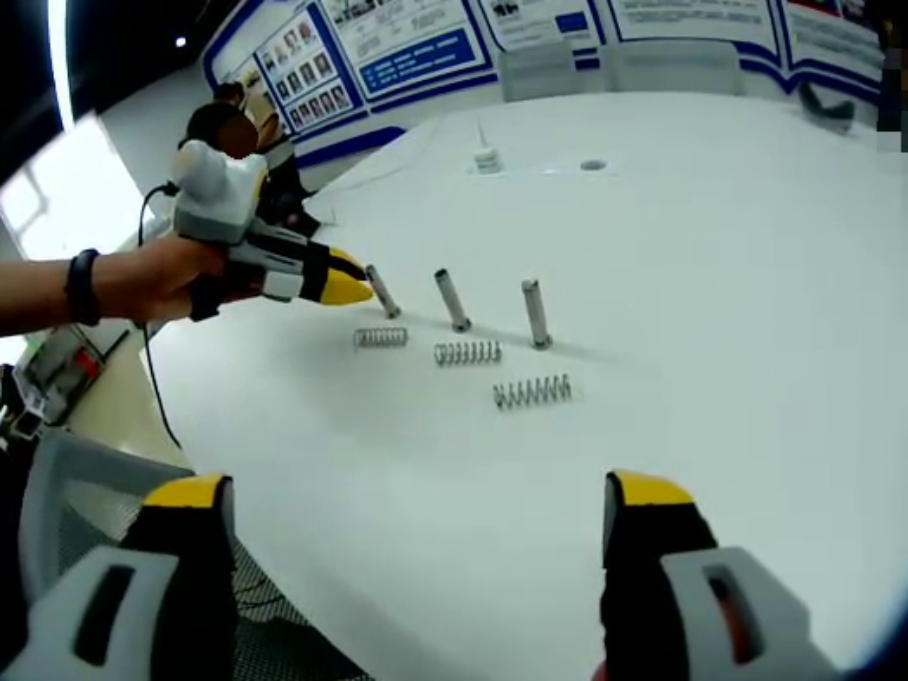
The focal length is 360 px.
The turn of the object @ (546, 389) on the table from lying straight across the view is 5°.
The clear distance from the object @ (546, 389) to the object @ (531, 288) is 3 cm.
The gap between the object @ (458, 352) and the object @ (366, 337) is 4 cm.
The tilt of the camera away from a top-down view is 48°.
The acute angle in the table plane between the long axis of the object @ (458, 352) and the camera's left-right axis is 10°.
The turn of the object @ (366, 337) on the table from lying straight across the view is 14°.
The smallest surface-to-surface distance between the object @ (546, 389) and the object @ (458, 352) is 3 cm.
